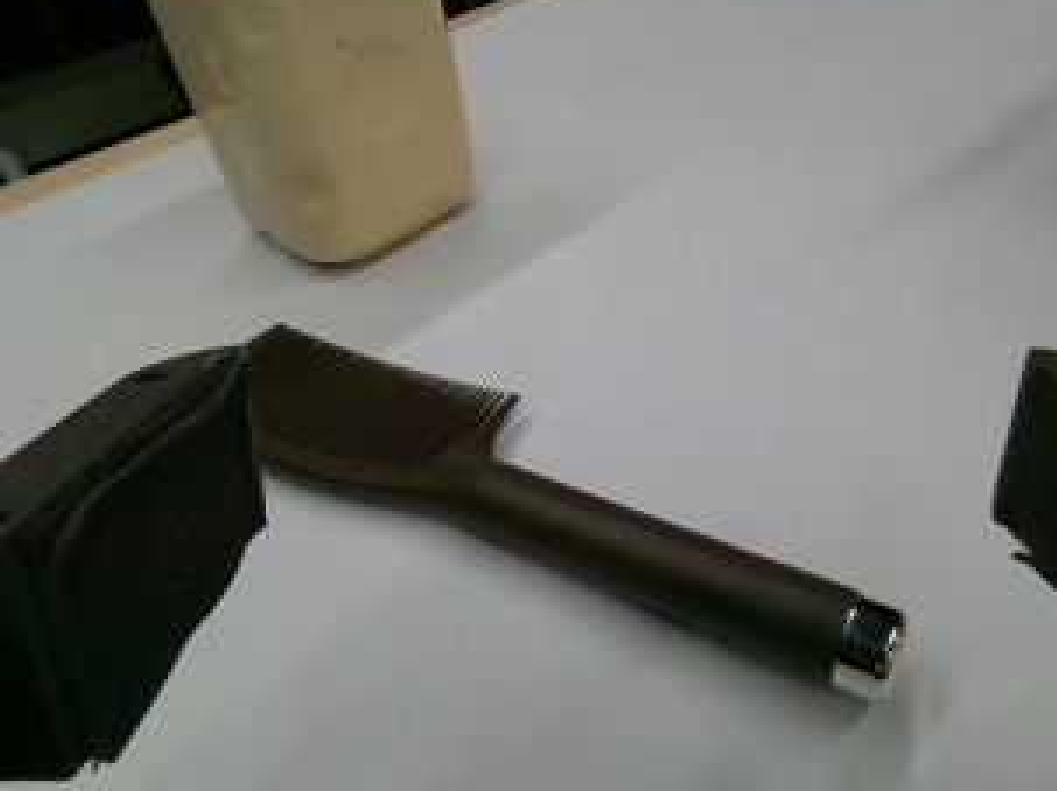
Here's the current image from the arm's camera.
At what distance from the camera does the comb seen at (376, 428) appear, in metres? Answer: 0.22 metres.
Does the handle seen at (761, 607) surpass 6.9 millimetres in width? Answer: Yes.
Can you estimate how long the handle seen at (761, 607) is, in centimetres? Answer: 11 centimetres.
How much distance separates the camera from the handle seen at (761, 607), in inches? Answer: 6 inches.
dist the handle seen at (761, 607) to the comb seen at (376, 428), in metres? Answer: 0.12 metres.
